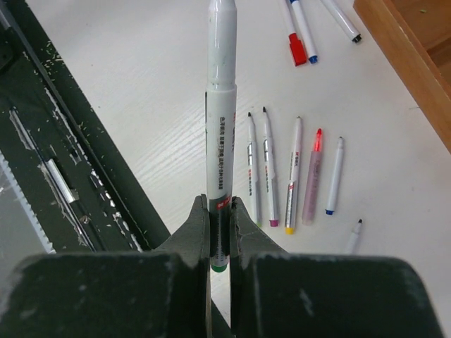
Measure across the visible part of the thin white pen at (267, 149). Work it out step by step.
Real size: about 13.4 cm
Edge pixels: (264, 107), (274, 226)
Size in pixels = sqrt((274 - 264)^2 + (226 - 107)^2) = 119 px
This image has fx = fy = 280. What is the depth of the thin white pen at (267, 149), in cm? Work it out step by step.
Distance from the camera = focal length * real size / size in pixels = 280 * 13.4 / 119 = 31.5 cm
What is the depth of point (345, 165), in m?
0.294
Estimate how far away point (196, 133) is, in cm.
33.4
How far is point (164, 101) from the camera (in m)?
0.346
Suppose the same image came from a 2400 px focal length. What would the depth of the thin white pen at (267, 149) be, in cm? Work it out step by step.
Distance from the camera = focal length * real size / size in pixels = 2400 * 13.4 / 119 = 270.3 cm
